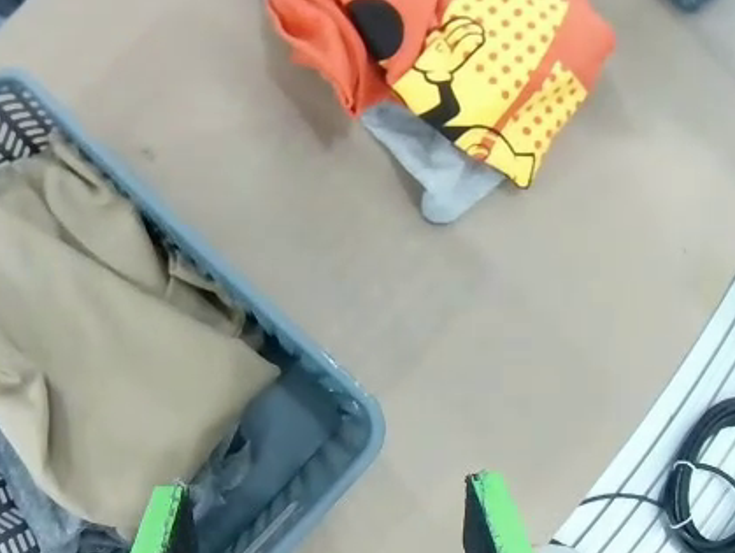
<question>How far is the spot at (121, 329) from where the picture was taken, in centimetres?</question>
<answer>Relative to the camera, the spot at (121, 329) sits at a depth of 33.7 centimetres.</answer>
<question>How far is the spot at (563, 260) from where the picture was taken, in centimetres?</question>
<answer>Relative to the camera, the spot at (563, 260) sits at a depth of 45.8 centimetres.</answer>
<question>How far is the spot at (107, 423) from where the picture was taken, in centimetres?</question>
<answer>Relative to the camera, the spot at (107, 423) sits at a depth of 31.4 centimetres.</answer>
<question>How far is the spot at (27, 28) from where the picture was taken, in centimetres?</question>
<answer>Relative to the camera, the spot at (27, 28) sits at a depth of 44.1 centimetres.</answer>
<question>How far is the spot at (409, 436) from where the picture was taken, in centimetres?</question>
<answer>Relative to the camera, the spot at (409, 436) sits at a depth of 42.8 centimetres.</answer>
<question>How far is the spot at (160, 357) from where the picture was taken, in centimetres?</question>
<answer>Relative to the camera, the spot at (160, 357) sits at a depth of 33.7 centimetres.</answer>
